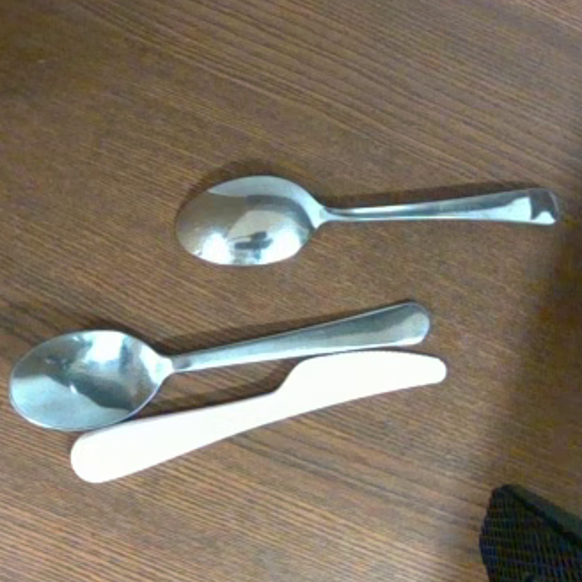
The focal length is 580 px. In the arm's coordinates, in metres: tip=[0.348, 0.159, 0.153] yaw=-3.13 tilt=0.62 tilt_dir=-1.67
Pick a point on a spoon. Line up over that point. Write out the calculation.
Spoon: at (89, 377)
Where the gripper would land: (183, 451)
Gap right in the picture ~ -0.041 m
Gap up in the picture ~ 0.030 m
Picture right, in the arm's axes = (cos(yaw), sin(yaw)) = (cos(-3.13), sin(-3.13)) = (-1.000, -0.012)
Picture up, in the arm's axes = (-sin(yaw), cos(yaw)) = (0.012, -1.000)
Move = gap right * picture right + gap up * picture up = -0.041 * (-1.000, -0.012) + 0.030 * (0.012, -1.000) = (0.041, -0.030) m
Goal = tip + move = (0.348, 0.159) + (0.041, -0.030) = (0.389, 0.129) m
Length of the move = sqrt(0.041**2 + (-0.030)**2) = 0.051 m
Lined up to begin with (within 0.02 m)? 0.051 >= 0.02, so no
